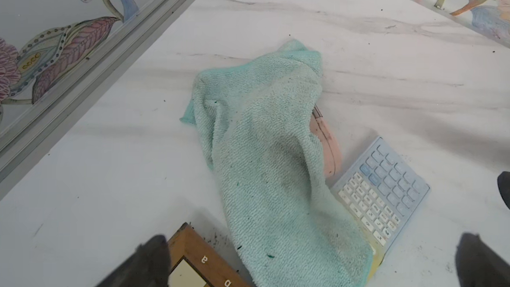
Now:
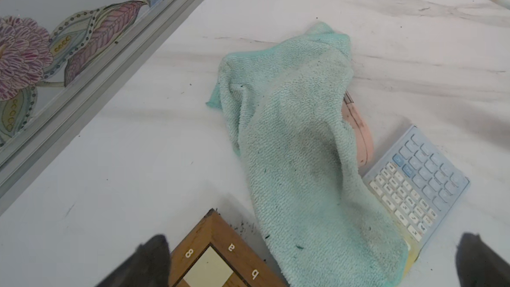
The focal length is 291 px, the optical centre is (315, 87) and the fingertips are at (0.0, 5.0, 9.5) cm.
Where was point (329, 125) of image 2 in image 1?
[298, 139]
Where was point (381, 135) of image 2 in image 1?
[349, 147]
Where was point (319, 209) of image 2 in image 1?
[290, 219]
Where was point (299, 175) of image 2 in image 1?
[271, 187]
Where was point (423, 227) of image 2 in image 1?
[387, 232]
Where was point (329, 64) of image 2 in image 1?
[300, 81]
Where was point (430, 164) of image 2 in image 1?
[394, 173]
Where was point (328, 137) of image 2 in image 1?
[298, 151]
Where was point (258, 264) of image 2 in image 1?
[231, 274]
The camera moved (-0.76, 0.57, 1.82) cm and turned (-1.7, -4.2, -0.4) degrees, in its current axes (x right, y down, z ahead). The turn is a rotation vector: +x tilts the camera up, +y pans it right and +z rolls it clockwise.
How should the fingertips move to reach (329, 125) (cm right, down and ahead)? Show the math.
Same point in image 1: (298, 139)
Lens distortion: small
With the camera's turn undone = (298, 139) rotated by (1.7, 4.2, 0.4) degrees = (319, 130)
Parallax in x = 319 − 329 = -10 px
Pixels from centre = 319 − 315 = 4 px
Depth = (focal length × move right − pixels from centre × move ahead) ÷ parallax = (291 × (-0.76) − 4 × 1.82) ÷ (-10) = (-221.16 − 7.28) ÷ (-10) = -228.44 ÷ (-10) = 22.8 cm
Right of the camera ≈ 1.2 cm
Down from the camera ≈ 2.8 cm
Offset = (right, down, depth) − fingertips = (1.2, 2.8, 22.8) − (0.0, 5.0, 9.5) = (1.2, -2.2, 13.3) cm
If I closed now, would that point be between the fingertips? no
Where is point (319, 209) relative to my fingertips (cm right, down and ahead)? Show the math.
Same point in image 1: (290, 219)
Lens distortion: small
With the camera's turn undone = (290, 219) rotated by (1.7, 4.2, 0.4) degrees = (311, 208)
Parallax in x = 311 − 319 = -8 px, too small to triangulate
Depth ≈ 24.1 cm
Right of the camera ≈ 0.4 cm
Down from the camera ≈ 9.5 cm
Offset = (right, down, depth) − fingertips = (0.4, 9.5, 24.1) − (0.0, 5.0, 9.5) = (0.4, 4.5, 14.6) cm
If I closed now, would that point be between the fingertips? no
